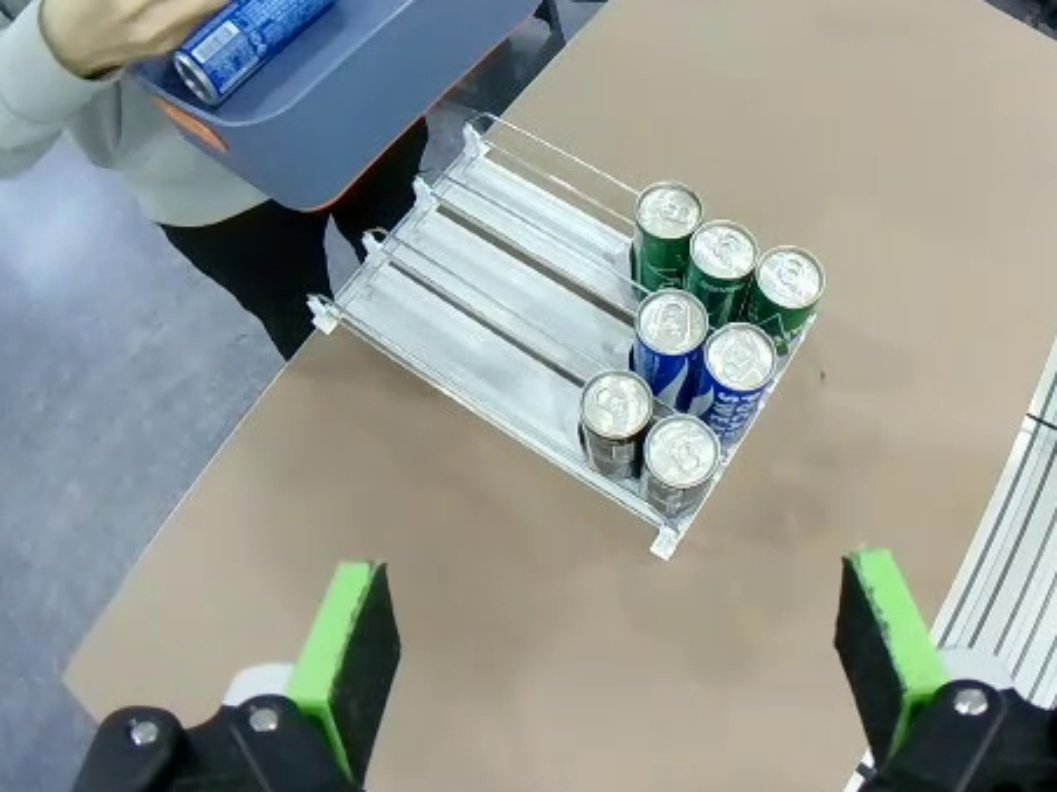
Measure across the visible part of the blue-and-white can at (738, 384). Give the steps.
Real span ≈ 4.7 cm
Endpoints: (701, 366), (762, 396)
Span in the image = √((762 - 701)² + (396 - 366)²) = 68 px
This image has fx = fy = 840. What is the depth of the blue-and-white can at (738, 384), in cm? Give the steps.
Depth = focal length × real span / span in the image = 840 × 4.7 / 68 = 58.1 cm
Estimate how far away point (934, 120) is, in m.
0.86
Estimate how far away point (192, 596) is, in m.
0.63
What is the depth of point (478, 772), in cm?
57.9
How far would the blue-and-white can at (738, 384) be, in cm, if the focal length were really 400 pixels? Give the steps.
Depth = focal length × real span / span in the image = 400 × 4.7 / 68 = 27.6 cm
